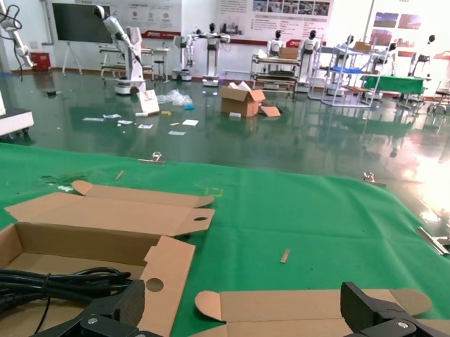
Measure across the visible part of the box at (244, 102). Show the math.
Real size ≈ 57.0 cm
Opposite edges: (221, 101), (259, 104)
Size in pixels = √((259 - 221)² + (104 - 101)²) = 38 px
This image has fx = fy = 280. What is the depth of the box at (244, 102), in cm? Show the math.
Depth = focal length · real size / size in pixels = 280 · 57.0 / 38 = 420.0 cm
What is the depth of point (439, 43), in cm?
495.7
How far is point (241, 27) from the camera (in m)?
5.48
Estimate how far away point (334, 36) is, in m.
5.31
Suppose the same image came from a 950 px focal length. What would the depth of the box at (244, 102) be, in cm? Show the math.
Depth = focal length · real size / size in pixels = 950 · 57.0 / 38 = 1425.0 cm
